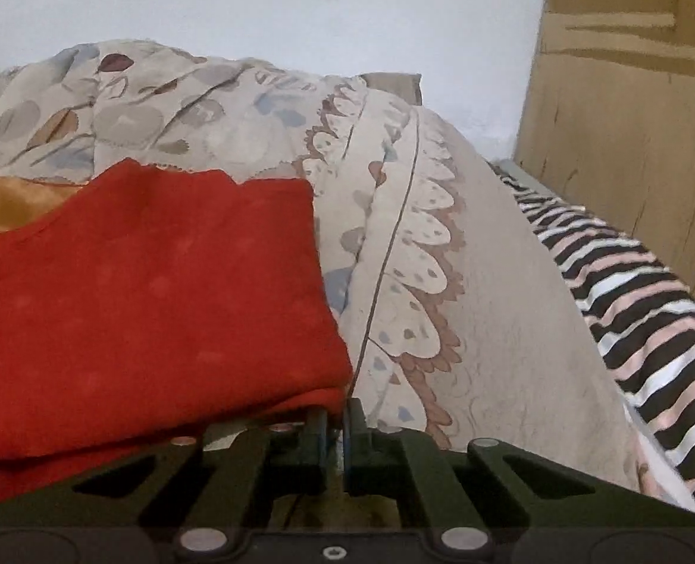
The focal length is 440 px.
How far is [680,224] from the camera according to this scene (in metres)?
0.533

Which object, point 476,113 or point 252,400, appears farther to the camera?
point 476,113

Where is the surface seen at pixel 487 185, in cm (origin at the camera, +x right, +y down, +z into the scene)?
(12.4, -8.6, 37.5)

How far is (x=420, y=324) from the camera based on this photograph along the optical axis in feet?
0.632

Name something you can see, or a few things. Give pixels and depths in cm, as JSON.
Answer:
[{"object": "wooden board", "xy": [687, 133], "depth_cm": 51.2}, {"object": "sweater", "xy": [92, 323], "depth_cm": 13.4}]

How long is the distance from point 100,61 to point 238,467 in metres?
0.522

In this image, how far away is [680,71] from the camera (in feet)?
1.674

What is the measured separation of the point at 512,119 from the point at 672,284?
3.252 feet

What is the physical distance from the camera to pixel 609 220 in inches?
28.76

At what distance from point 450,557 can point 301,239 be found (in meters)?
0.155

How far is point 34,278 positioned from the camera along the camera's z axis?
0.150 meters

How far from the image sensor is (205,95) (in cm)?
40.8

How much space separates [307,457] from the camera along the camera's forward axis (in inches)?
3.72

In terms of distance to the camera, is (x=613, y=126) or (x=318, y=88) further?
(x=613, y=126)

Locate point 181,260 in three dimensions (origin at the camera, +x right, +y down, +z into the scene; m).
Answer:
(-0.066, -0.009, 0.170)

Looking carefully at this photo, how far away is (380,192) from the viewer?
1.002 ft

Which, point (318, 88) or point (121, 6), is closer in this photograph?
point (318, 88)

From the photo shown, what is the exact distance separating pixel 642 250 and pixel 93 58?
2.092 feet
